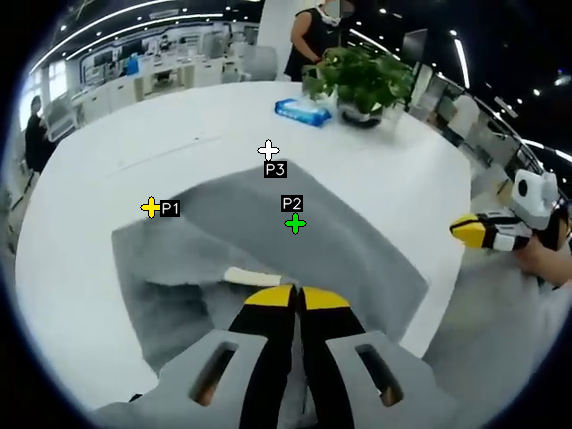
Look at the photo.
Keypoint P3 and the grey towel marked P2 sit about 7.8in from each other.
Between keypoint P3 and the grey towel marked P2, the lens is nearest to the grey towel marked P2.
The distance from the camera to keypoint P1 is 9.3in.
